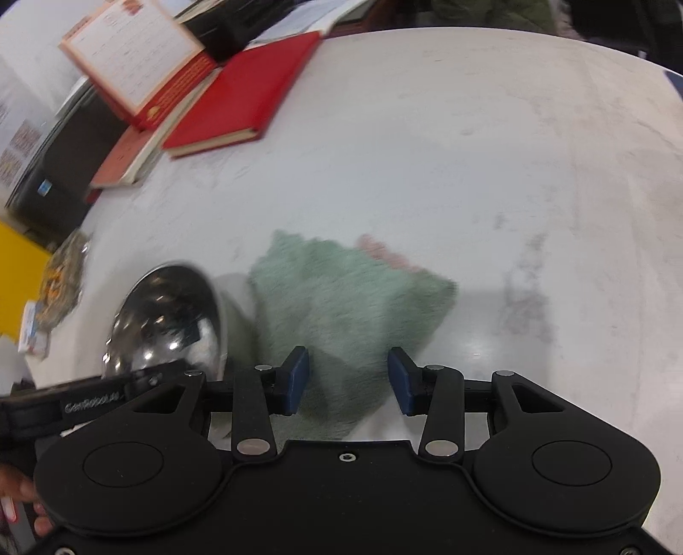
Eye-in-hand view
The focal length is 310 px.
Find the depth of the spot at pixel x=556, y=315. 0.160 meters
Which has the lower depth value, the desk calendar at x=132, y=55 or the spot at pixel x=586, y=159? the spot at pixel x=586, y=159
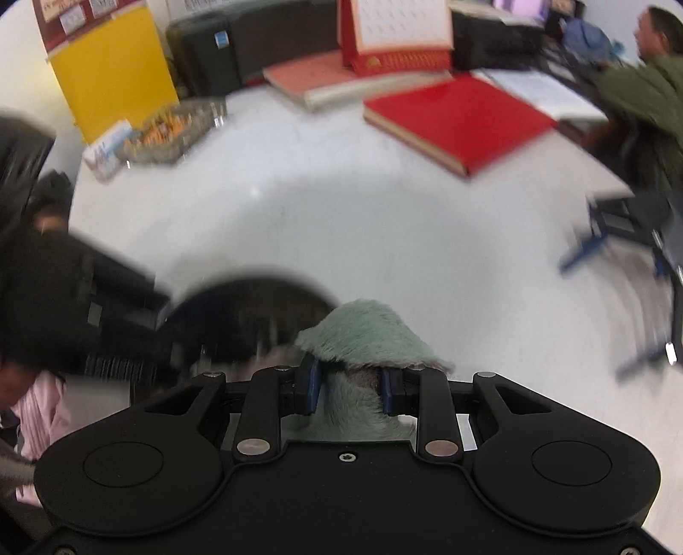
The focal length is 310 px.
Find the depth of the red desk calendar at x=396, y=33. 0.363 meters
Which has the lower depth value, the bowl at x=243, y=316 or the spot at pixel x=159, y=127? the bowl at x=243, y=316
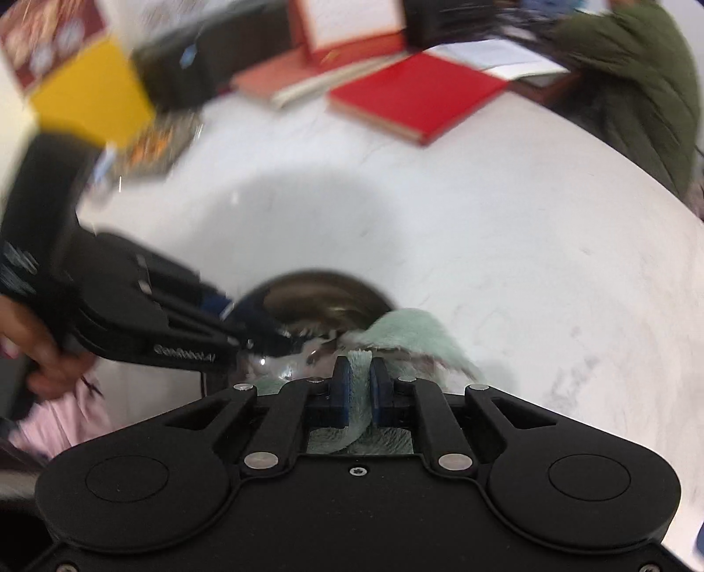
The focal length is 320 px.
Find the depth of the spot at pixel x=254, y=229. 0.317 meters
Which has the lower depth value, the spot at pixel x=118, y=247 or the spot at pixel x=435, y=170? the spot at pixel x=118, y=247
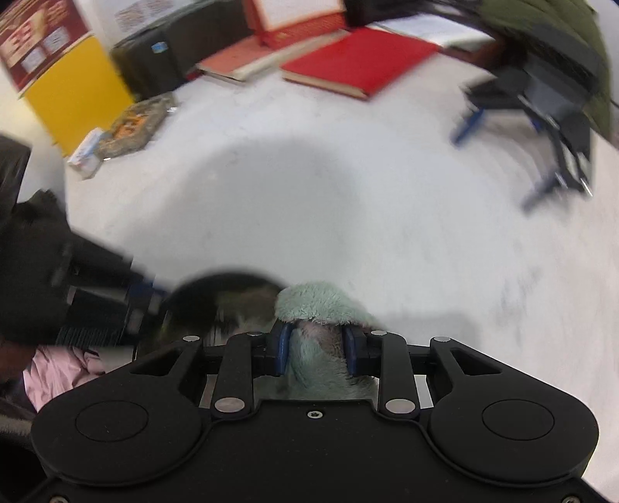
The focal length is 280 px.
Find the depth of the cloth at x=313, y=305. 0.119 meters
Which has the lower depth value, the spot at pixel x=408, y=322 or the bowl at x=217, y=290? the bowl at x=217, y=290
